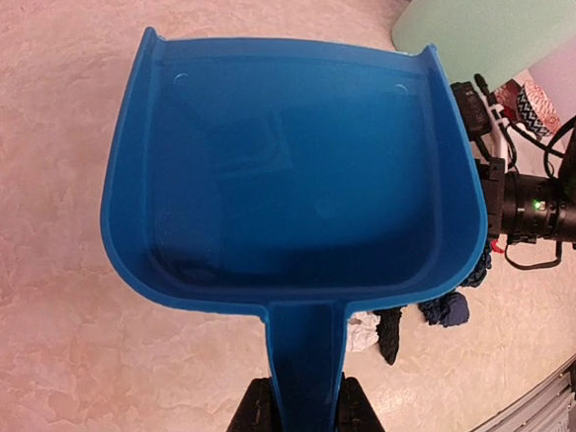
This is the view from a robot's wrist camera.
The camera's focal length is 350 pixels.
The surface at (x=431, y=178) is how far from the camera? 119 millimetres
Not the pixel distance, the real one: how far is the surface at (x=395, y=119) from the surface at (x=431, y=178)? 26 millimetres
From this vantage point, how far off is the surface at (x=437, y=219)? 114 millimetres
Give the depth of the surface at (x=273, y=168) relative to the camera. 117 millimetres
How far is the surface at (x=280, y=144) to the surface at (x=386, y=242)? 49 millimetres
